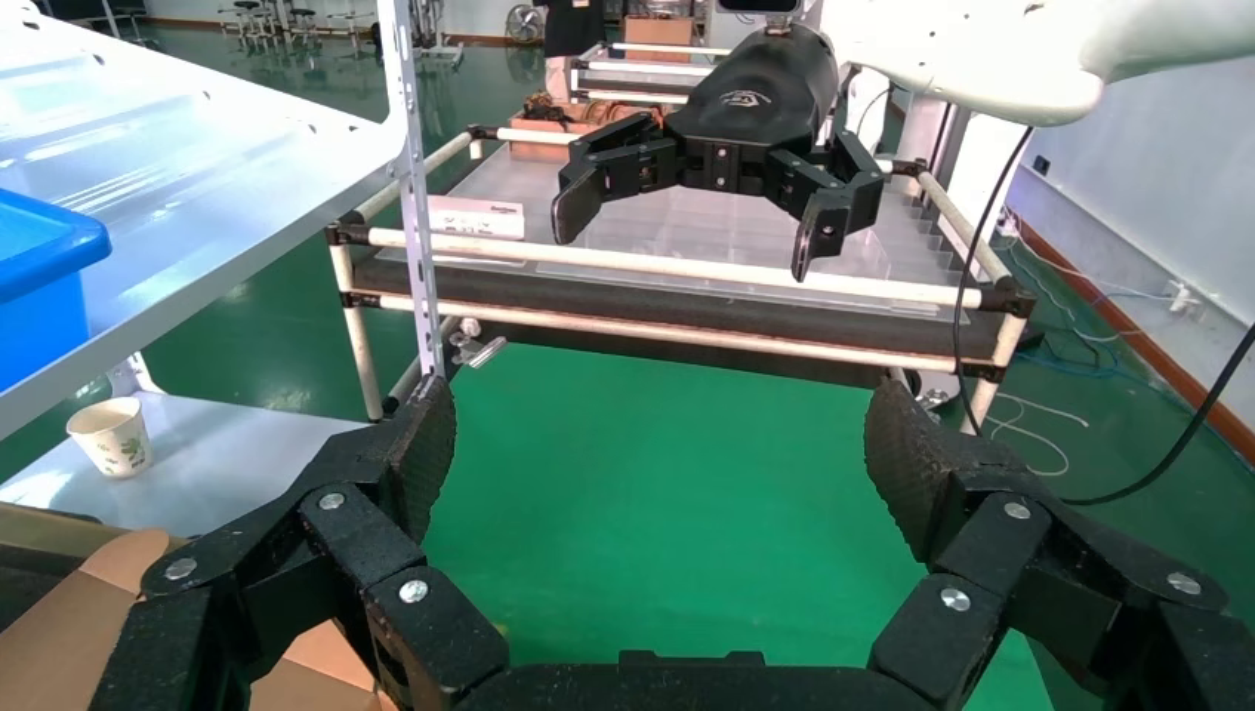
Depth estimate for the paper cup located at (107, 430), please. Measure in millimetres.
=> 721 mm
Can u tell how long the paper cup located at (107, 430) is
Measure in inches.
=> 3.6 in
